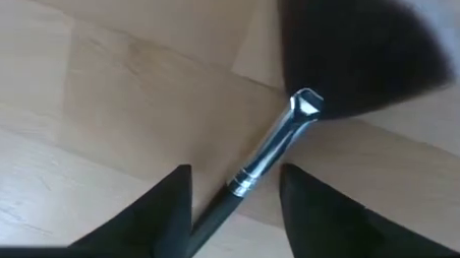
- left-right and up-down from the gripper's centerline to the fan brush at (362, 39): 2 cm right, then 5 cm up.
